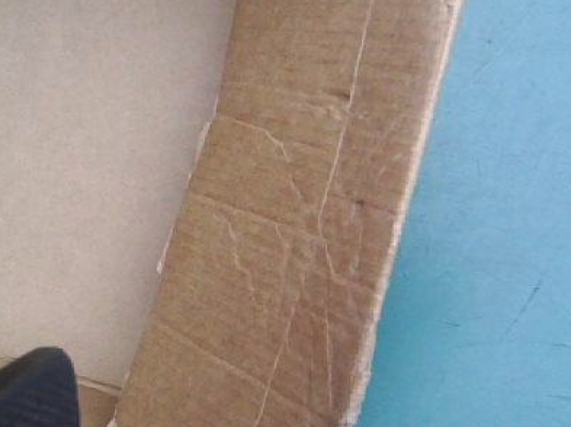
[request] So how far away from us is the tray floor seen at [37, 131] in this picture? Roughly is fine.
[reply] 29 centimetres
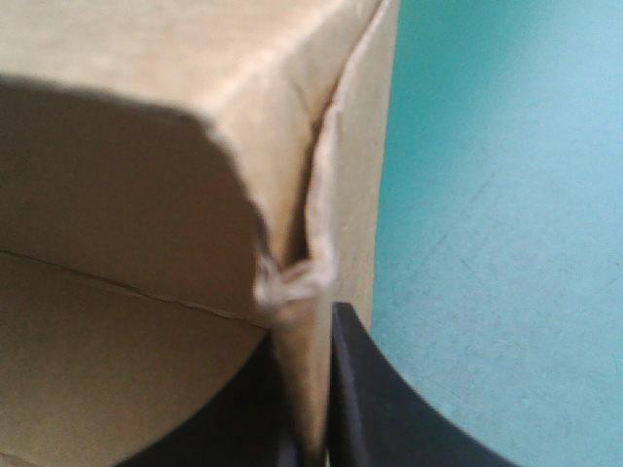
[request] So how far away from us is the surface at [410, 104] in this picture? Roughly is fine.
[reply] 33 centimetres
